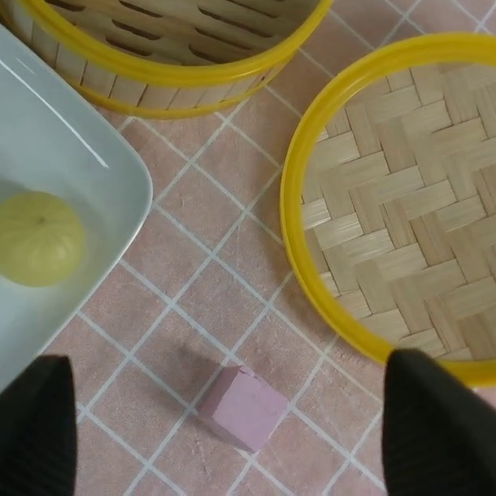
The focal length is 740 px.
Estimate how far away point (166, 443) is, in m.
0.44
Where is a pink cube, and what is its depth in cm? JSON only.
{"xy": [244, 405], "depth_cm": 41.6}
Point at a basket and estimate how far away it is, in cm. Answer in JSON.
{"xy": [168, 10], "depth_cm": 47.0}
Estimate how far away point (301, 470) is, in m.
0.45
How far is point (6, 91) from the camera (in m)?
0.45
